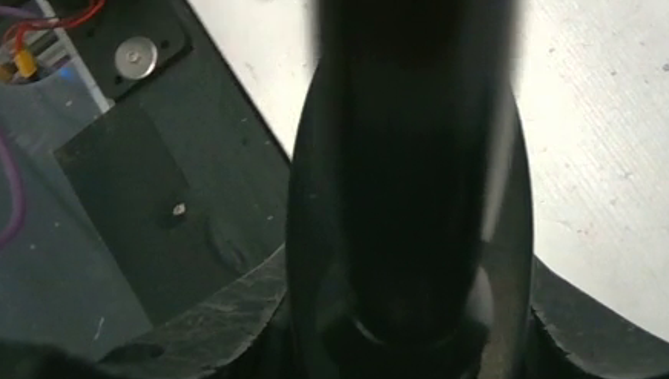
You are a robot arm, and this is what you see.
The range from the camera to the point at (570, 66) is 389 mm.
The depth of the point at (554, 97) exceeds that of the point at (284, 344) by 299 mm.
Of the point at (583, 223) and the point at (19, 9), the one in front from the camera's view is the point at (583, 223).
The point at (284, 344) and the point at (554, 97) sit about 339 mm from each other.
Judging by eye, the point at (184, 330) is 86 mm from the camera.
The distance between the lens and the point at (128, 85) is 464 mm.
